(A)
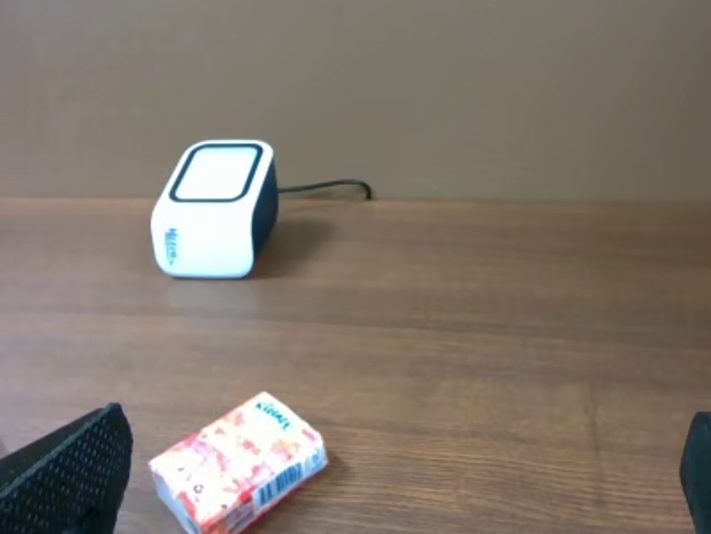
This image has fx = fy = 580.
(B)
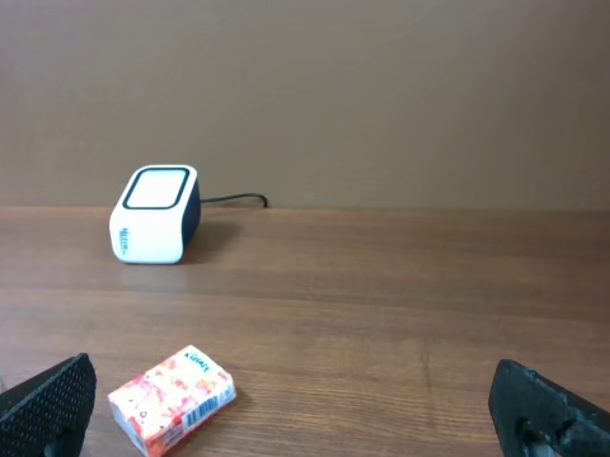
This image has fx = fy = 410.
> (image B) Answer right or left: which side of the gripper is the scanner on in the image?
left
